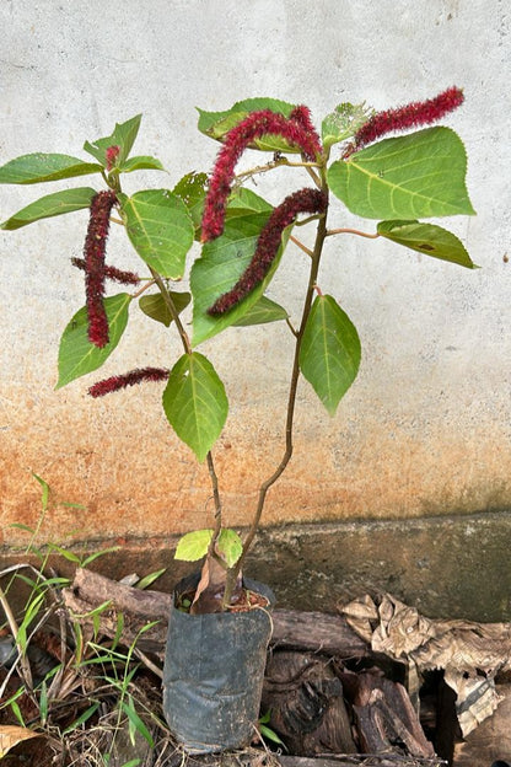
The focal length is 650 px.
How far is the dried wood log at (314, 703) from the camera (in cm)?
141.6
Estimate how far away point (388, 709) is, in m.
1.400
